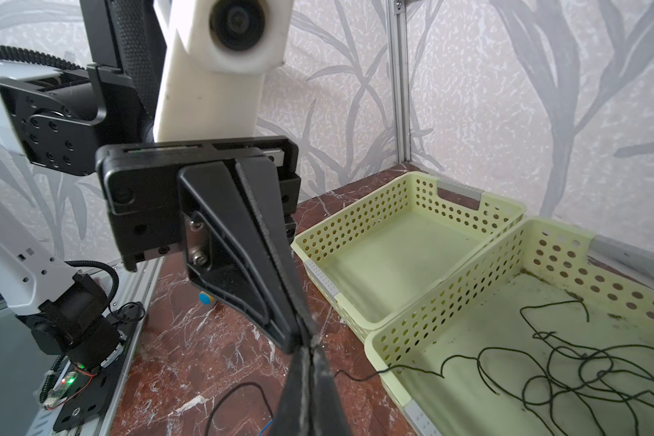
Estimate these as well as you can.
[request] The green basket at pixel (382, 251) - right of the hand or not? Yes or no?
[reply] yes
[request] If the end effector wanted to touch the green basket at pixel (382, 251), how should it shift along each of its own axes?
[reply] 13.5 cm right, then 18.8 cm down, then 33.0 cm forward
